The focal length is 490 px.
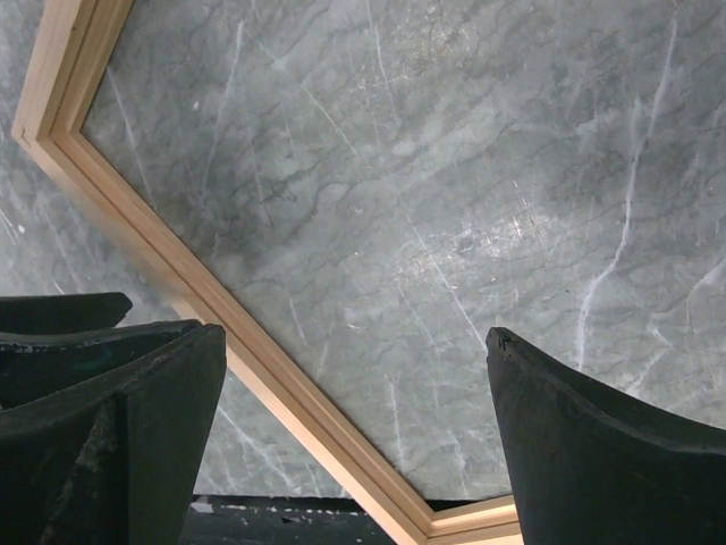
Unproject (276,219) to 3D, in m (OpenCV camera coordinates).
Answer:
(-0.041, -0.025, 0.237)

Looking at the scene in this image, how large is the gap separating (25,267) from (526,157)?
1.193ft

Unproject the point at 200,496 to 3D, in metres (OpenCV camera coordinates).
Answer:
(-0.143, 0.197, 0.434)

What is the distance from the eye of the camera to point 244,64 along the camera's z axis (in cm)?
20.3

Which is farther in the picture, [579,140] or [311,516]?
[311,516]

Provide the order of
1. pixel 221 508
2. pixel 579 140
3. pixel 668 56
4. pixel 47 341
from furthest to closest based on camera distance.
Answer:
1. pixel 221 508
2. pixel 47 341
3. pixel 579 140
4. pixel 668 56

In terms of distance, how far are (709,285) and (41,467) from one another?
19.3 centimetres

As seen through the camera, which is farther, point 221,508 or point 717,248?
point 221,508

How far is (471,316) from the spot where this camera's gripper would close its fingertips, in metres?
0.083

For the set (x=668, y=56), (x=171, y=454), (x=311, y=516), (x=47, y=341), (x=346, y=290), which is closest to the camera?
(x=171, y=454)

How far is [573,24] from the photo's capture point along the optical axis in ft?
0.483

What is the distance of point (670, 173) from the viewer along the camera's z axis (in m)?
0.155

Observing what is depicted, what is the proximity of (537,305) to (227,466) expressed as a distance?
0.287m

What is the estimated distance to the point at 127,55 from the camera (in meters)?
0.227

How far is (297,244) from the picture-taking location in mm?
239

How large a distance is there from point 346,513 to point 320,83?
283 millimetres

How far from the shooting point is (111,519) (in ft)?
0.280

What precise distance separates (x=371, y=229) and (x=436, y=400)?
9.6cm

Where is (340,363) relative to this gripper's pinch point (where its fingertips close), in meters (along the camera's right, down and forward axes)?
(-0.009, 0.031, 0.118)

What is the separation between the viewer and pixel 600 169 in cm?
16.4

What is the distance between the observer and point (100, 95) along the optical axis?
0.811ft

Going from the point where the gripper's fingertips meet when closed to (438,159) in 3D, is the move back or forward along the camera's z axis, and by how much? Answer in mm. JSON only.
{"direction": "forward", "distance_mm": 38}

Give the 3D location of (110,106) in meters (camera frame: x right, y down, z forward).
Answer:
(-0.127, -0.083, 0.248)

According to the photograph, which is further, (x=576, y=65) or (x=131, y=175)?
(x=131, y=175)

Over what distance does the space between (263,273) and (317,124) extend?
3.51 inches

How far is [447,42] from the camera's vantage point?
0.542 ft

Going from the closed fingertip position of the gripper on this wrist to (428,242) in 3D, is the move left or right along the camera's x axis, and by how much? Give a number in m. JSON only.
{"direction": "right", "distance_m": 0.030}
